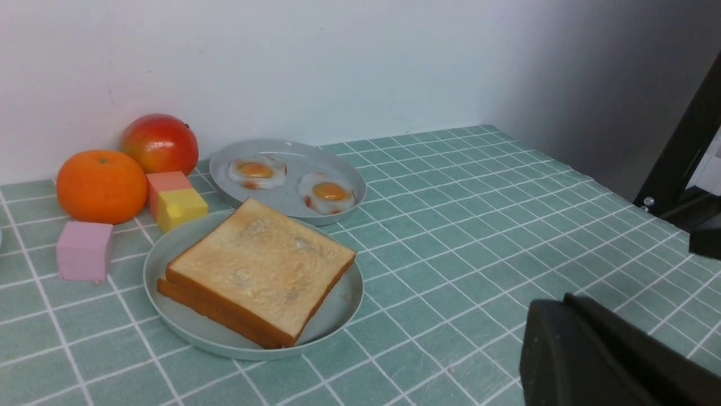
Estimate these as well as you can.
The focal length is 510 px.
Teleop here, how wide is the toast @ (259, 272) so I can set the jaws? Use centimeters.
11.2 cm

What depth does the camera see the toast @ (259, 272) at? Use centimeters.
41.8 cm

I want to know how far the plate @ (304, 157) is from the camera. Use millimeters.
692 mm

